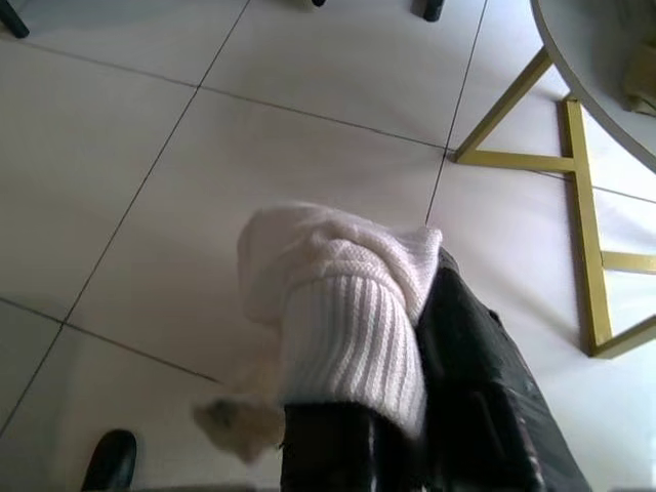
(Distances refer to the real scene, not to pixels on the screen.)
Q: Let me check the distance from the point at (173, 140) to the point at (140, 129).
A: ~7.9 cm.
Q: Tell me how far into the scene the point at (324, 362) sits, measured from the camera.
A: ~7.3 cm.
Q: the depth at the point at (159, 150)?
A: ~85.1 cm.
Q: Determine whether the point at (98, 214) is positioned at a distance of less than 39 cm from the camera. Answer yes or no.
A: No.
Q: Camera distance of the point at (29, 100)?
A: ~89.0 cm.
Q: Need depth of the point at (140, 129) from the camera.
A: ~86.3 cm.
